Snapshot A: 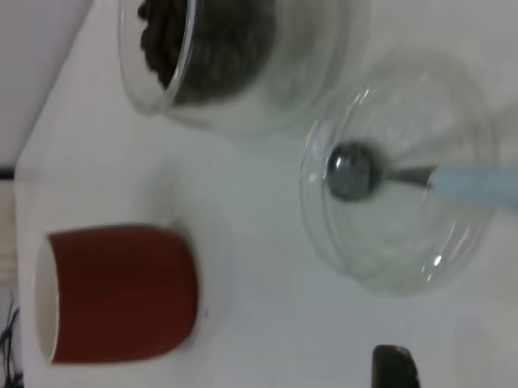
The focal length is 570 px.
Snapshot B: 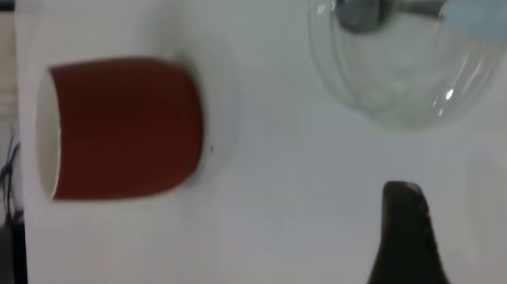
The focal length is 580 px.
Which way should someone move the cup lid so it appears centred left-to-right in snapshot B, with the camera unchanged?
Left

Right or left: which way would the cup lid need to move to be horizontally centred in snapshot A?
Left

